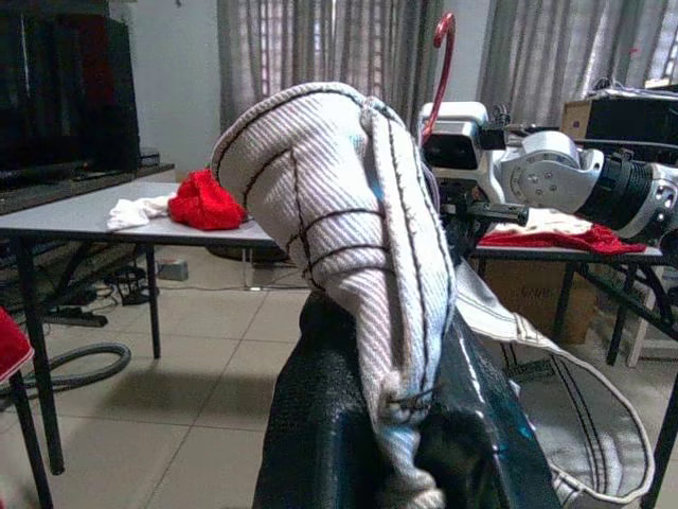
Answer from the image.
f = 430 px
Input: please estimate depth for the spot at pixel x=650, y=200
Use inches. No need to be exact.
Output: Approximately 14in.
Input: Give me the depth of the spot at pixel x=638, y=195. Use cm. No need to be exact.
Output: Its depth is about 35cm.
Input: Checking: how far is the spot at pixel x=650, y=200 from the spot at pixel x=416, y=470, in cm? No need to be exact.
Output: Estimated: 38cm.
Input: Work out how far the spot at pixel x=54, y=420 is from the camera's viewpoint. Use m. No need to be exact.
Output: It's roughly 0.96m from the lens.
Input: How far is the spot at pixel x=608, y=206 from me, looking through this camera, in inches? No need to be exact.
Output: Close to 14in.
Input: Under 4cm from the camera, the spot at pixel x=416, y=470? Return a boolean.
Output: False
